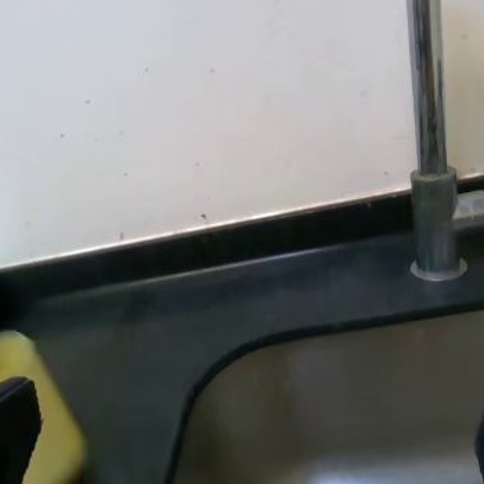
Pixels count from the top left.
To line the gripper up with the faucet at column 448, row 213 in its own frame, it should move 0.15 metres right and 0.07 metres down.
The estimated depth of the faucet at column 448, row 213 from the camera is 0.37 metres.
